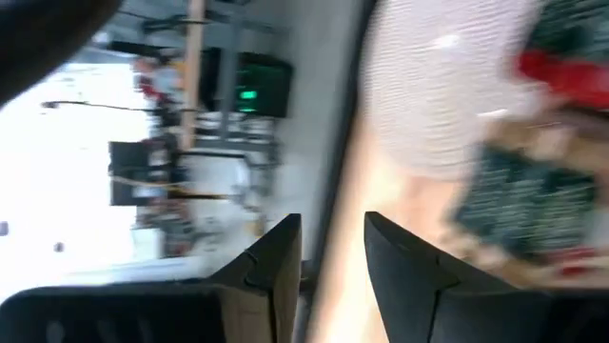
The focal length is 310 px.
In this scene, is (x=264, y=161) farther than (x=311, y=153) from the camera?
Yes

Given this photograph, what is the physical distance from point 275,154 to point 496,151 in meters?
2.291

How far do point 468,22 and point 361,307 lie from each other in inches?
10.40

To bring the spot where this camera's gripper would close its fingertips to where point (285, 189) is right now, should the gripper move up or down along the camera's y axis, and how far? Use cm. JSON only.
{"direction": "down", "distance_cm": 9.3}

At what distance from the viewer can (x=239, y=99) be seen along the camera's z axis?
7.123 feet

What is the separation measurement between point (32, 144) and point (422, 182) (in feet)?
12.371

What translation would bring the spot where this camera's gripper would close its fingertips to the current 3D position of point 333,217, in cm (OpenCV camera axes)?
(2.2, 3.2, 25.6)

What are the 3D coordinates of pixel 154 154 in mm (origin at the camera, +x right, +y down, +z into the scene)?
(-1131, -145, 2285)

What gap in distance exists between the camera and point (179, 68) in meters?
2.167

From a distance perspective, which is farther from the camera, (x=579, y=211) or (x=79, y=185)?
(x=79, y=185)

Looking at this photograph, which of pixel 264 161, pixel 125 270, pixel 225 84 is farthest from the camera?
pixel 125 270

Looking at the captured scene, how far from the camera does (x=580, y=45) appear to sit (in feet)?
0.311

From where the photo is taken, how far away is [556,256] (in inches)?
4.17

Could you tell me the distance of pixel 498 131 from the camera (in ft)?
0.407

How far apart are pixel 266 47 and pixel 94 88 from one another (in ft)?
5.802

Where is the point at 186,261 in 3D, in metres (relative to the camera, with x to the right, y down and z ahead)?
(-1.419, 1.032, 3.642)

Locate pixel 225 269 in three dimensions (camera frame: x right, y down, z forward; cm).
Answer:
(-1.8, 2.1, 6.7)

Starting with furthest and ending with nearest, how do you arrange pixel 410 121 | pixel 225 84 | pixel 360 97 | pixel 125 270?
pixel 125 270, pixel 225 84, pixel 360 97, pixel 410 121

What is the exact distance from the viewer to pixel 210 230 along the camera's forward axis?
11.742 ft

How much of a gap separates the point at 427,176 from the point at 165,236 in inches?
148.23

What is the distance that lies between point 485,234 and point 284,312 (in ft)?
0.307

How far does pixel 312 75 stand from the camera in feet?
7.046

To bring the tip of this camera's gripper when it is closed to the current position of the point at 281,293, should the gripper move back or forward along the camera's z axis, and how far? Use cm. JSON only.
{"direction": "back", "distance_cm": 4.2}

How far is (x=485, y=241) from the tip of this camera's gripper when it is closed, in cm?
6.5

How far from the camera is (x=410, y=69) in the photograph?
25.1 cm

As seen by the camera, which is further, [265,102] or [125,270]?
[125,270]

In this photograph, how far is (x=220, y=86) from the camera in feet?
7.107
